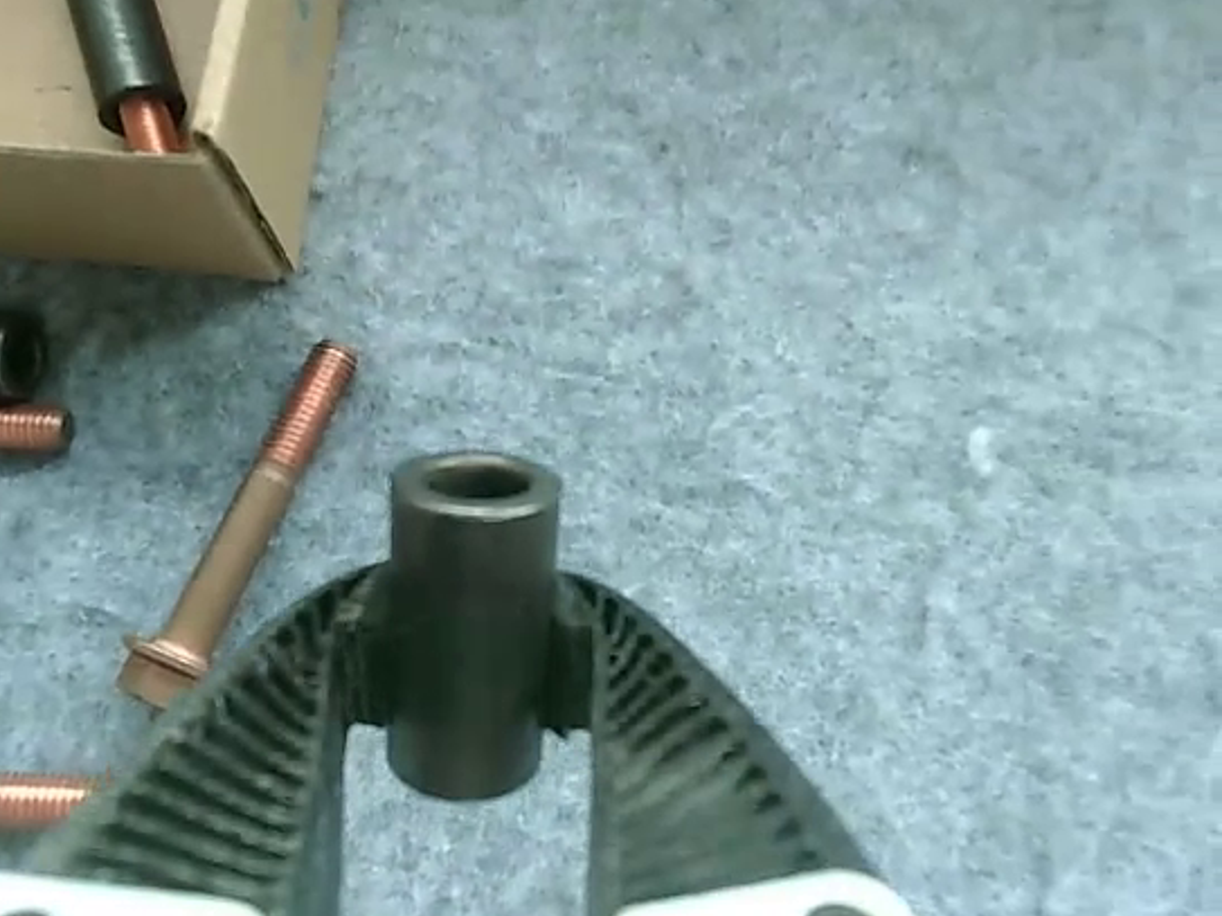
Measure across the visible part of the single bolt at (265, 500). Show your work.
Physical span ≈ 7.3 cm
Edges: (141, 698), (354, 360)
Span in pixels = sqrt((354 - 141)^2 + (698 - 360)^2) = 400 px
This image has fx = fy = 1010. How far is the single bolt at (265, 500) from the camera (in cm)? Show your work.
Distance from the camera = focal length * physical span / span in pixels = 1010 * 7.3 / 400 = 18.4 cm
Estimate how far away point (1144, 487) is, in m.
0.195
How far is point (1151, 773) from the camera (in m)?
0.180
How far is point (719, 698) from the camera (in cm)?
9.9
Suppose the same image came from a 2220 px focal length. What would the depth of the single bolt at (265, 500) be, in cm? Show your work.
Distance from the camera = focal length * physical span / span in pixels = 2220 * 7.3 / 400 = 40.5 cm
